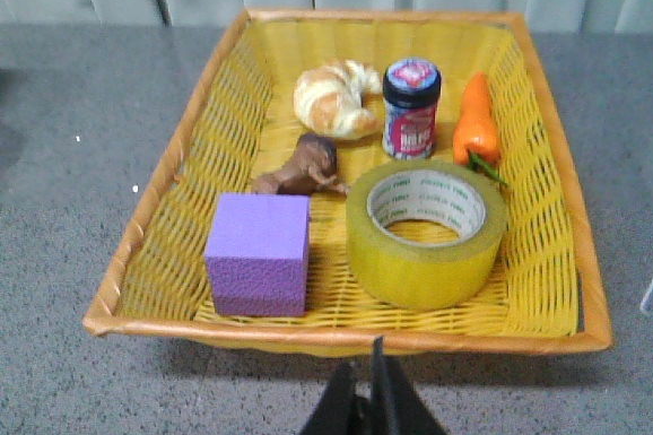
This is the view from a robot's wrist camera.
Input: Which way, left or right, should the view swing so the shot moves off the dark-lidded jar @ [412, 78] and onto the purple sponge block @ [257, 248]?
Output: left
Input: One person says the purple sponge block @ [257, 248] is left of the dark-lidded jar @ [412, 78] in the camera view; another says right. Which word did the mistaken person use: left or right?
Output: right
